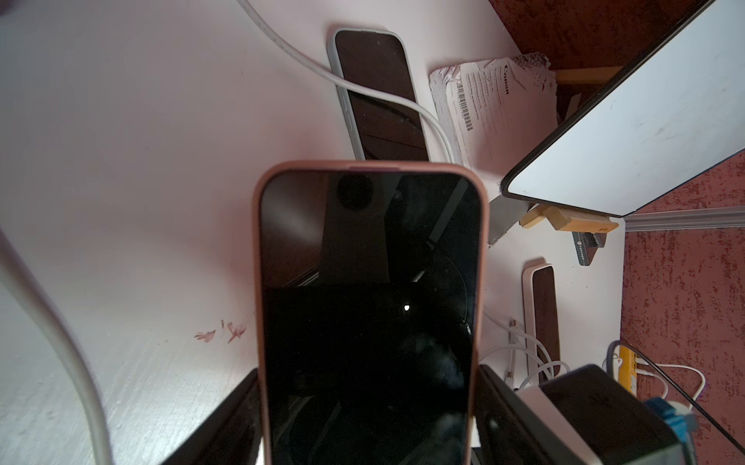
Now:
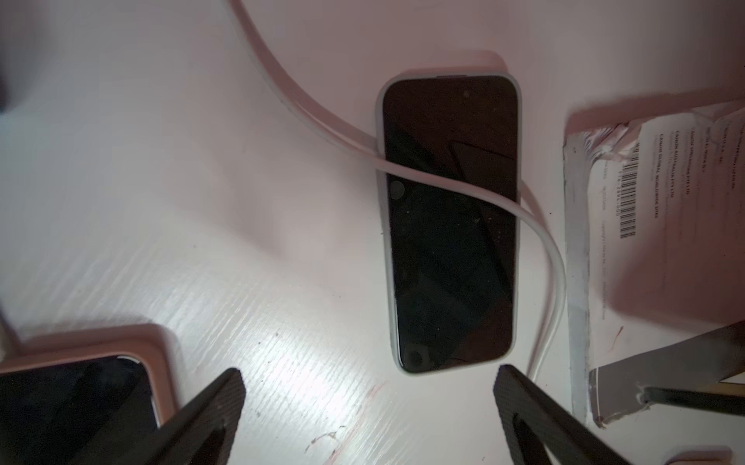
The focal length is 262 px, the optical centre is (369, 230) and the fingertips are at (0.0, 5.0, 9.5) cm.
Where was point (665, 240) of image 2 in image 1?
[485, 131]
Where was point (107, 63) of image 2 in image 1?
out of view
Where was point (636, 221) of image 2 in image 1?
[471, 121]
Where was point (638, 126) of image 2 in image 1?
[458, 66]
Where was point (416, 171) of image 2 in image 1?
[361, 87]
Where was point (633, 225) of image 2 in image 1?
[470, 123]
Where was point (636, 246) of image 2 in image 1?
[475, 135]
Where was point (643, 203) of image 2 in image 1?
[471, 111]
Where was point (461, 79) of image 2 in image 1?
[374, 33]
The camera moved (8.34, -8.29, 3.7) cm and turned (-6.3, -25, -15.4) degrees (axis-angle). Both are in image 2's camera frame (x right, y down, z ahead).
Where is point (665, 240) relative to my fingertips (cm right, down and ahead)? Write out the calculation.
Match in image 1: (485, 131)
Lens distortion: small, but non-square pixels can throw off triangulation
Depth ≈ 15.6 cm
Right of the camera = (x − centre x) × depth ÷ focal length = (665 − 369) × 15.6 ÷ 262 = 17.6 cm
Down from the camera = (y − centre y) × depth ÷ focal length = (240 − 230) × 15.6 ÷ 262 = 0.6 cm
From the fingertips = (right, down, depth) − fingertips = (17.6, 0.6, 15.6) − (0.0, 5.0, 9.5) = (17.6, -4.4, 6.1) cm
Would the fingertips close on that exact spot? no
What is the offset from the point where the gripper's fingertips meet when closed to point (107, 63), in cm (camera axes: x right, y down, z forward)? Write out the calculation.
Match in image 1: out of view, so can't triangulate
Depth ≈ 11.4 cm
Right of the camera ≈ -11.5 cm
Down from the camera ≈ -6.9 cm
From the fingertips = (right, down, depth) − fingertips = (-11.5, -6.9, 11.4) − (0.0, 5.0, 9.5) = (-11.5, -11.9, 1.9) cm
Would the fingertips close on that exact spot? no
